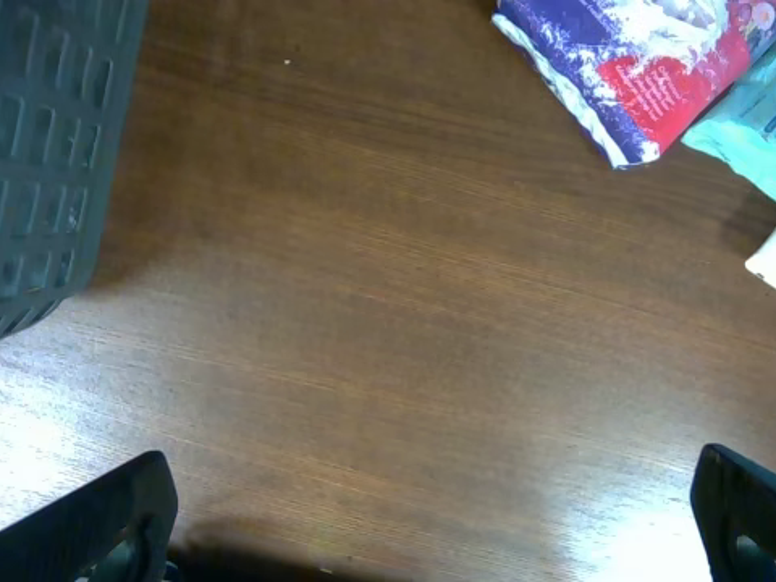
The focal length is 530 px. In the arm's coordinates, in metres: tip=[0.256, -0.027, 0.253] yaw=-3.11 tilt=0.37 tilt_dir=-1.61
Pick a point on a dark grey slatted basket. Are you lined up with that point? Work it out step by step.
Dark grey slatted basket: pixel (25, 62)
Spot straight below the gripper: (424, 309)
Offset right in the image ≈ -0.177 m
Offset up in the image ≈ 0.121 m
Image right, in the arm's axes = (cos(yaw), sin(yaw)) = (cos(-3.11), sin(-3.11)) = (-1.000, -0.032)
Image up, in the arm's axes = (-sin(yaw), cos(yaw)) = (0.032, -1.000)
Move = offset right · image right + offset up · image up = -0.177 · (-1.000, -0.032) + 0.121 · (0.032, -1.000) = (0.181, -0.115) m
Goal = tip + move = (0.256, -0.027) + (0.181, -0.115) = (0.437, -0.142) m
Distance to move = √(0.181² + (-0.115)²) = 0.214 m
Lined up (within 0.02 m)? 0.214 ≥ 0.02, so no
